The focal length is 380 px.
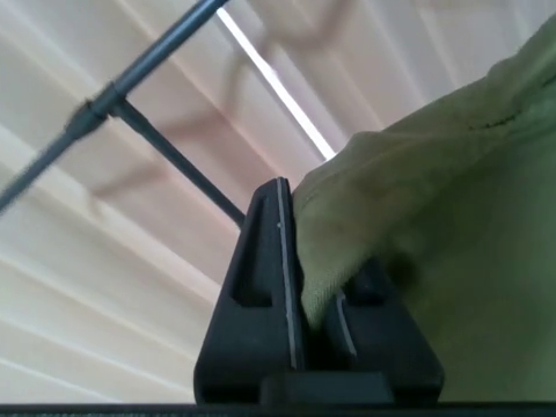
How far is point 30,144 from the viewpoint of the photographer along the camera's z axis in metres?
0.623

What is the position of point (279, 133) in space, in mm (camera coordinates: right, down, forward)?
(3, -143, 728)

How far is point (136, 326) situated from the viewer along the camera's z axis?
0.983 meters

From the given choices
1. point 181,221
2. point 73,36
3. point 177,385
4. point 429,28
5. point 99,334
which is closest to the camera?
point 73,36

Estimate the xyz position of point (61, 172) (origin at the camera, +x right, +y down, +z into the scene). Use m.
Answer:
(-0.389, -0.066, 0.672)

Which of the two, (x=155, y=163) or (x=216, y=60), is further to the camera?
(x=155, y=163)

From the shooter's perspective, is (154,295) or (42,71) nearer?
(42,71)

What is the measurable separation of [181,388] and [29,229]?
728 millimetres

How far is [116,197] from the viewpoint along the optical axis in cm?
73.4

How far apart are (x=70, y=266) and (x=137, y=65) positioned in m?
0.561

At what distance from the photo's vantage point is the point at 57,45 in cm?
56.3

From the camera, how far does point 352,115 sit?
0.752 metres

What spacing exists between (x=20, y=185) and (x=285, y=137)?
44.4 centimetres

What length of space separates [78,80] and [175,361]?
84.9 cm

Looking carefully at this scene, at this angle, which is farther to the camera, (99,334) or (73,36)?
(99,334)

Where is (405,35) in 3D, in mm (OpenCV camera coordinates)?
(226, -306, 677)

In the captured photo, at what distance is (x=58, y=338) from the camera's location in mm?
979

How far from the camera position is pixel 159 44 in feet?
1.454

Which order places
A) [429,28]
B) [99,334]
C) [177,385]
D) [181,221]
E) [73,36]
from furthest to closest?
[177,385] > [99,334] > [181,221] > [429,28] > [73,36]

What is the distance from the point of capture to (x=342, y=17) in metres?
0.645

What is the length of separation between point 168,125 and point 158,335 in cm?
60.8

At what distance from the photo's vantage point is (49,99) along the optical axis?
0.610 m

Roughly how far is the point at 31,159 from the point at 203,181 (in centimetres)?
33.4
